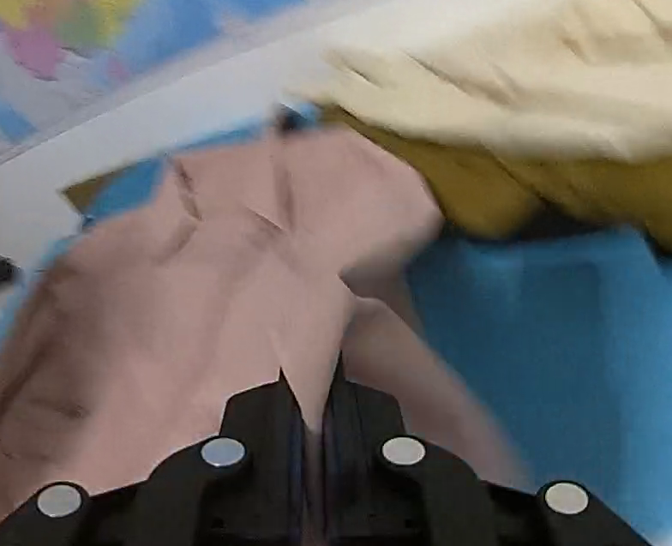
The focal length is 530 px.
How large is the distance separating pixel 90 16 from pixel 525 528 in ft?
2.240

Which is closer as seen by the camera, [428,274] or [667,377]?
[667,377]

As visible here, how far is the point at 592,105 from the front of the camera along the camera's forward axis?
25.6 cm

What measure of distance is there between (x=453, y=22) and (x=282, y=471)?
0.467m

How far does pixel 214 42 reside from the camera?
0.543 m

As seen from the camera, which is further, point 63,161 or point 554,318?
point 63,161

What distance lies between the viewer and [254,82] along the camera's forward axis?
0.577m

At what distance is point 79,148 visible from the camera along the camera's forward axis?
75.8 centimetres

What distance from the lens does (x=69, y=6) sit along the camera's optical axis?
54.7 centimetres

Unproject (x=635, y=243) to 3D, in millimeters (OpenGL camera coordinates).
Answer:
(201, 16, -317)

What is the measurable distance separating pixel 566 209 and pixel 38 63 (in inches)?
27.82

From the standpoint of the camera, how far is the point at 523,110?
11.44 inches

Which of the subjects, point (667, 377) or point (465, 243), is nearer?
point (667, 377)

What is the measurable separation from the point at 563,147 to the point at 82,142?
0.710m

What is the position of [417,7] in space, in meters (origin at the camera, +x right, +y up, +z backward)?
(0.079, 0.244, -0.447)

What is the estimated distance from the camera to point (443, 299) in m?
0.376

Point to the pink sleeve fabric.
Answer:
(215, 282)

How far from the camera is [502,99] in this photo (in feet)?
0.990
